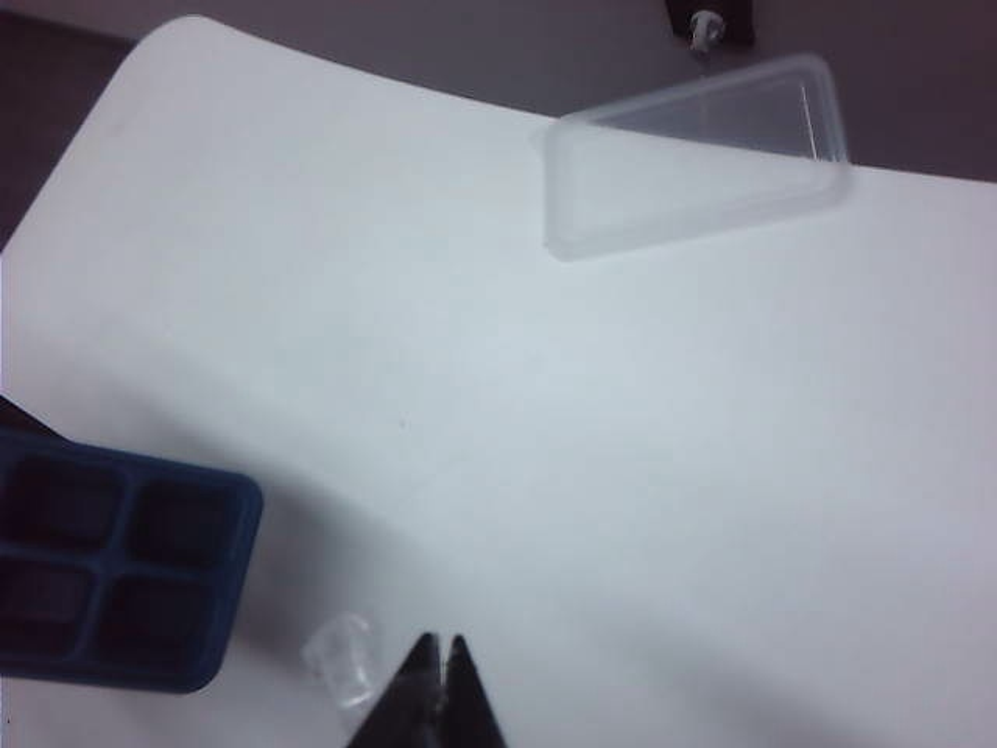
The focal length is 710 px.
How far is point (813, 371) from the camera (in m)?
0.252
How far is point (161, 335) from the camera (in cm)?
37.6
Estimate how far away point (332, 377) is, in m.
0.326
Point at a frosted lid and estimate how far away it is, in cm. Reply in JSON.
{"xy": [697, 151], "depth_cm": 29.8}
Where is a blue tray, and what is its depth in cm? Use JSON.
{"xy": [117, 563], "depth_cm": 22.6}
